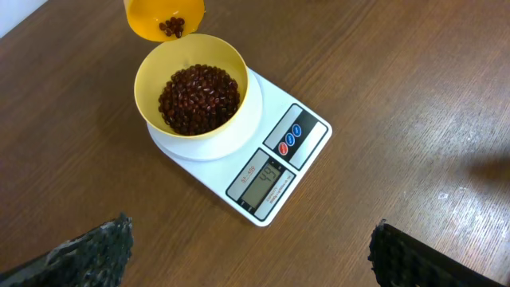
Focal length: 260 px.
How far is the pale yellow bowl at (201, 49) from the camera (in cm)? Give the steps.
Real size: about 11.8 cm
Edges: (135, 79), (246, 92)
Size in the image = sqrt((246 - 135)^2 + (92 - 79)^2) = 112 px
Depth = focal length * real size / size in the image = 260 * 11.8 / 112 = 27.4 cm
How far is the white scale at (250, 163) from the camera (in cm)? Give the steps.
Real size: about 15.2 cm
Edges: (202, 182), (275, 85)
Size in the image = sqrt((275 - 202)^2 + (182 - 85)^2) = 121 px
Depth = focal length * real size / size in the image = 260 * 15.2 / 121 = 32.7 cm
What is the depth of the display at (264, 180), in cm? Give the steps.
Real size: about 5.1 cm
Edges: (248, 203), (274, 167)
Size in the image = sqrt((274 - 248)^2 + (203 - 167)^2) = 44 px
Depth = focal length * real size / size in the image = 260 * 5.1 / 44 = 30.1 cm
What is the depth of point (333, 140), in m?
0.337
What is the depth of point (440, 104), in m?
0.350
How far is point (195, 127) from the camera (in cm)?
29.2
